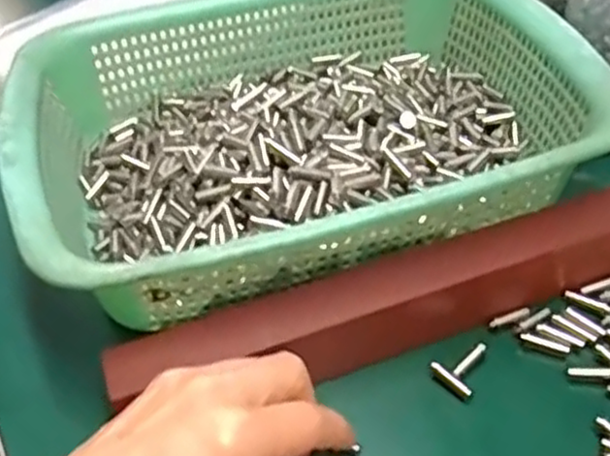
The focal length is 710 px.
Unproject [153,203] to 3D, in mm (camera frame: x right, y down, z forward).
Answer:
(-79, -13, 371)

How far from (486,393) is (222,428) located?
13.5 centimetres

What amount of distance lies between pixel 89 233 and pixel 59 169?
0.124 feet

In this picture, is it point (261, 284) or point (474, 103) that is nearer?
point (261, 284)

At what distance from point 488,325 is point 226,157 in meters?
0.152

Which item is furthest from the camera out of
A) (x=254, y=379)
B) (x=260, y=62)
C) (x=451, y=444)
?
(x=260, y=62)

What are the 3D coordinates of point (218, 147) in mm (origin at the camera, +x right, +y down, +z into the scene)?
(-45, -42, 370)

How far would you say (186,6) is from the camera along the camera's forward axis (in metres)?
0.439

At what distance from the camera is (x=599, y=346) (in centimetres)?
32.2

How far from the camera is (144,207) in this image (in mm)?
375

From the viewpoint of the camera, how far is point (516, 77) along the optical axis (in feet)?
1.364

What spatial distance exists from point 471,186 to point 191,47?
0.225m

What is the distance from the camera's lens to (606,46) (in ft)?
1.272

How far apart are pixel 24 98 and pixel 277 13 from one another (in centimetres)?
16.9

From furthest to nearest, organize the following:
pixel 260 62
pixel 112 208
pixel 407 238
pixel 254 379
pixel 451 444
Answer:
pixel 260 62 > pixel 112 208 > pixel 407 238 > pixel 451 444 > pixel 254 379

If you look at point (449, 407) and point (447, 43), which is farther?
point (447, 43)

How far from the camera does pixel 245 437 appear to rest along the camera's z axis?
23.2 cm

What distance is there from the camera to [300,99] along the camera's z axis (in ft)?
1.277

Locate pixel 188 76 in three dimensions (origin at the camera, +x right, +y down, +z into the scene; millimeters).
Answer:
(-75, -99, 457)

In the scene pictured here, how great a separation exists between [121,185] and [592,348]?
256 mm

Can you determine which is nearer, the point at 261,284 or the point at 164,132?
the point at 261,284

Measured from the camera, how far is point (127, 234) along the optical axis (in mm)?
370

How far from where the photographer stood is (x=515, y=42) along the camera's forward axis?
0.414 m
